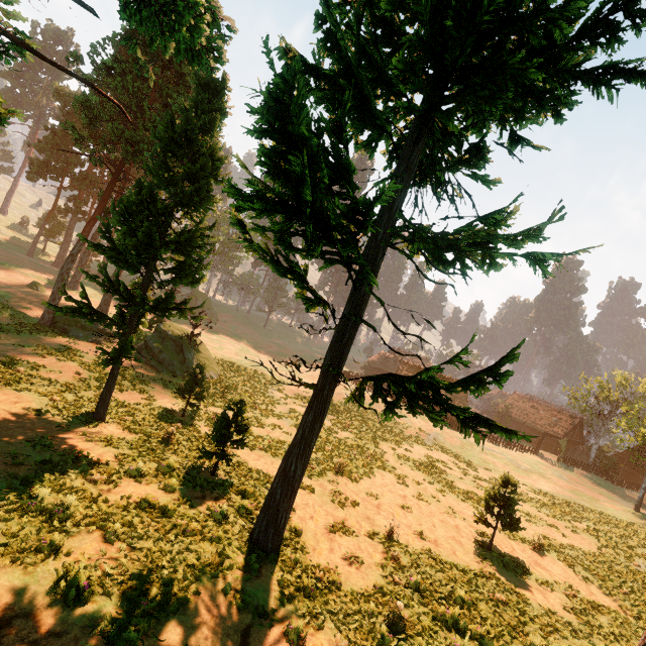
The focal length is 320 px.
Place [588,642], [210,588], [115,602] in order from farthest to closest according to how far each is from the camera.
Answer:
[588,642] → [210,588] → [115,602]

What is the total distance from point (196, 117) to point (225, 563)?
16.9 meters

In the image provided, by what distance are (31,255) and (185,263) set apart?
5304cm

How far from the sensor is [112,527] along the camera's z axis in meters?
8.37

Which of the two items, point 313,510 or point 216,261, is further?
point 216,261

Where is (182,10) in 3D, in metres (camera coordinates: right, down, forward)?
(-2.95, -6.54, 6.76)

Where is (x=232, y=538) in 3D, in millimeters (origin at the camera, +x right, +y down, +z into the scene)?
(-2803, 6688, 10023)

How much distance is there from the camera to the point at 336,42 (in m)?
9.71

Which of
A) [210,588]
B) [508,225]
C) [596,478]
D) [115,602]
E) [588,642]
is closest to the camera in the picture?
[115,602]

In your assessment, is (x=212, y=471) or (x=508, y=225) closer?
(x=508, y=225)

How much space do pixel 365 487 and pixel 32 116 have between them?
307ft

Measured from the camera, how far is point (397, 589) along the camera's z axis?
1037cm

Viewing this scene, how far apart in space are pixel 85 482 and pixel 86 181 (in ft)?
181

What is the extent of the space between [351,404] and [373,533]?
78.0 ft

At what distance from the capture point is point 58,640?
5.52 meters

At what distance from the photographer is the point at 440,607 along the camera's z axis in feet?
33.4

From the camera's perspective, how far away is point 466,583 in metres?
11.8

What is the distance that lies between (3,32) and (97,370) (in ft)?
60.8

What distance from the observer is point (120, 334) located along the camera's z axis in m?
14.9

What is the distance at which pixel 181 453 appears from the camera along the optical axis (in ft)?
47.4

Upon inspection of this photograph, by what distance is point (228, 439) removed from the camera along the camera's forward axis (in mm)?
13820

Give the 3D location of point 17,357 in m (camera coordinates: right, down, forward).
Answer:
(-17.13, 1.95, 18.12)

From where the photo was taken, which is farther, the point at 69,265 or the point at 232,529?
the point at 69,265
